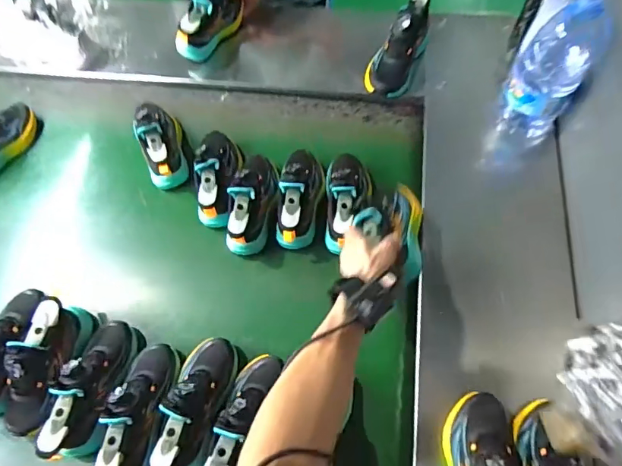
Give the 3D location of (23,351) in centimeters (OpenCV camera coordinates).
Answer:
(-40.2, 16.5, 63.0)

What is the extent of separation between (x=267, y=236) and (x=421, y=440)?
405 mm

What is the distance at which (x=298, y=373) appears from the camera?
1.294 ft

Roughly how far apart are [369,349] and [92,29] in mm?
898

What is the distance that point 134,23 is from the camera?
1.12 m

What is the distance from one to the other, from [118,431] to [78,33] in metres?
0.75

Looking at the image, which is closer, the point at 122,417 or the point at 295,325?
the point at 122,417

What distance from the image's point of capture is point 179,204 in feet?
2.77

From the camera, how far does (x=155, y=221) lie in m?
0.84

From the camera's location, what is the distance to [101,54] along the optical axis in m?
0.91

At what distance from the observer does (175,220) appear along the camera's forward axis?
843 mm

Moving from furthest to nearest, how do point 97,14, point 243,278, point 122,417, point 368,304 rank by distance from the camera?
point 97,14 → point 243,278 → point 122,417 → point 368,304

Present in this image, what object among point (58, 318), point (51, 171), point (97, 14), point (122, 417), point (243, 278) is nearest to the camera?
point (122, 417)

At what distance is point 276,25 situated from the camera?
1.02 meters

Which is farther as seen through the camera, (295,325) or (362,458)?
(295,325)

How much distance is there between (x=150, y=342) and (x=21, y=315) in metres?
0.19

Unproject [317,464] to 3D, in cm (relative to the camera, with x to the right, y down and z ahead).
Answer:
(0.6, 18.3, 35.0)

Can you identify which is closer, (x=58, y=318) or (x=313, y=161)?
(x=58, y=318)

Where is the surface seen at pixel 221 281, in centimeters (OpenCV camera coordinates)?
(-16.2, 8.7, 80.8)

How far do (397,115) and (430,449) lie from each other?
0.60m

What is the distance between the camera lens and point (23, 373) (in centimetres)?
63.3

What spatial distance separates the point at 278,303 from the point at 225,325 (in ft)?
0.32

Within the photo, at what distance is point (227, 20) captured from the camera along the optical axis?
3.081ft
